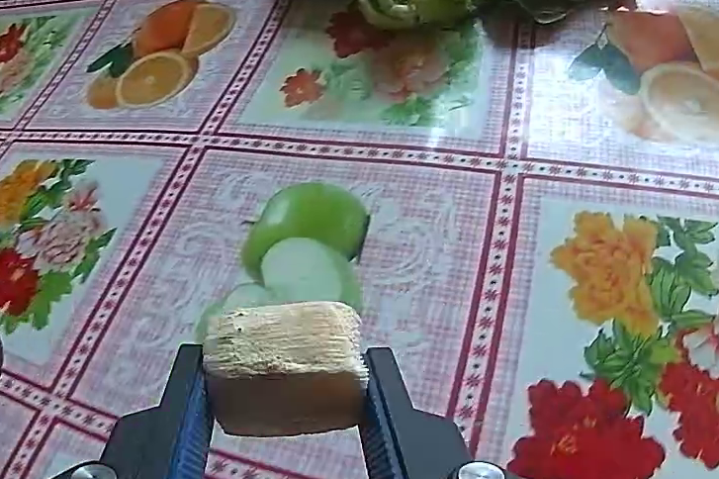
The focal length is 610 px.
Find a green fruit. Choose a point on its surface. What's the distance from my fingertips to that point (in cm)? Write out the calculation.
Where the fingertips would meet: at (286, 373), depth ~ 12.9 cm
Green fruit: at (316, 210), depth ~ 21.2 cm
Ahead = object depth - fingertip depth = 21.2 - 12.9 = 8.3 cm
Right of the fingertips ~ 1.1 cm
Down from the fingertips ~ -3.5 cm
Distance = sqrt(ahead**2 + right**2 + down**2) = sqrt(8.3**2 + 1.1**2 + (-3.5)**2) = 9.1 cm
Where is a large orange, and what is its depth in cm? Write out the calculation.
Pixel: (157, 76)
Opposite edges: (116, 92), (194, 63)
Span in pixels = sqrt((194 - 116)**2 + (92 - 63)**2) = 83 px
Actual span ~ 4.3 cm
Depth = focal length * actual span / span in pixels = 610 * 4.3 / 83 = 31.6 cm
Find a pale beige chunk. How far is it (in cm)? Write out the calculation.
Pixel: (284, 371)
Opposite edges: (205, 377), (363, 363)
Span in pixels = sqrt((363 - 205)**2 + (377 - 363)**2) = 159 px
Actual span ~ 2.9 cm
Depth = focal length * actual span / span in pixels = 610 * 2.9 / 159 = 11.1 cm
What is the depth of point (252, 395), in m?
0.107
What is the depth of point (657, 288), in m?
0.155
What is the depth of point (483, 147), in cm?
21.0
